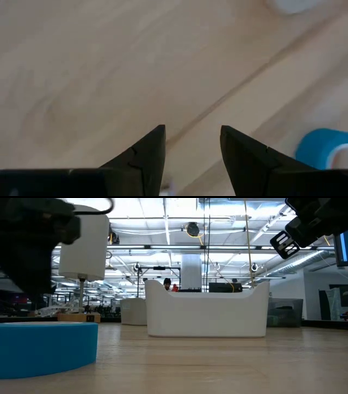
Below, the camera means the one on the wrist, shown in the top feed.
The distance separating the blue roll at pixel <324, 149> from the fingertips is 0.128 metres.
